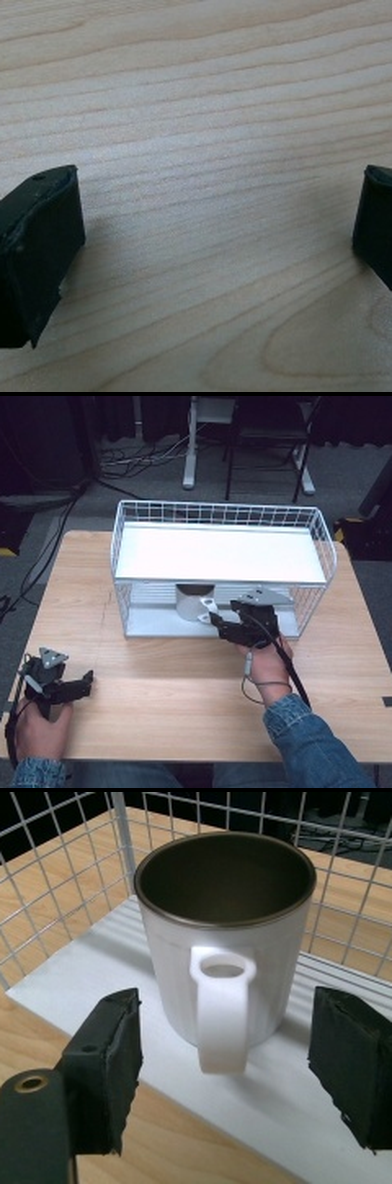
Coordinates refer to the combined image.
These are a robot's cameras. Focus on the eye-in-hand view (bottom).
The actual length of the white mug near <222, 948> is close to 0.127 m.
The white mug near <222, 948> measures 0.077 m across.
